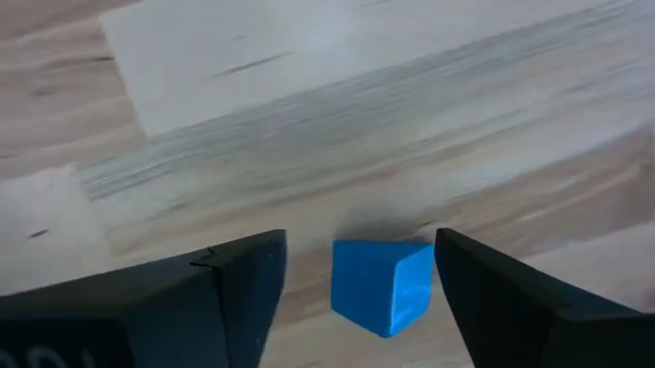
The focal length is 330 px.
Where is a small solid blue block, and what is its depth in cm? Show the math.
Pixel: (381, 269)
Opposite edges: (332, 286), (431, 291)
Size in the image = sqrt((431 - 332)**2 + (291 - 286)**2) = 99 px
Real size ~ 3.8 cm
Distance = focal length * real size / size in the image = 330 * 3.8 / 99 = 12.7 cm
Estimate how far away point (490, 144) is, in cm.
12.7
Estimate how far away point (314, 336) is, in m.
0.14
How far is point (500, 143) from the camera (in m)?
0.13
